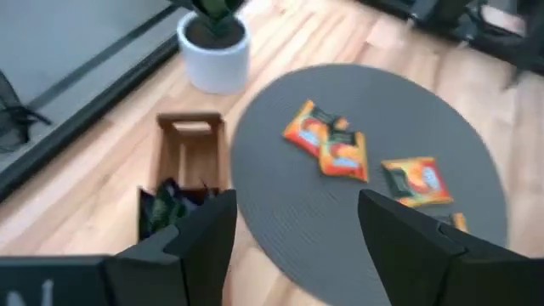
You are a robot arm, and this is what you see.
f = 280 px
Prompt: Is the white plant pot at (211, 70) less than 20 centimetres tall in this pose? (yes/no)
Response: Yes.

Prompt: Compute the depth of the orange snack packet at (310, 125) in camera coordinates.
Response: ~38.5 centimetres.

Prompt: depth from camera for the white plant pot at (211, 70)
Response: ~36.6 centimetres.

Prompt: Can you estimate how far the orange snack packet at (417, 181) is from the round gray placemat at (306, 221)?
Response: ~16.2 centimetres.

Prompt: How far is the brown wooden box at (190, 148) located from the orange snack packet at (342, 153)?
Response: ~19.5 centimetres.

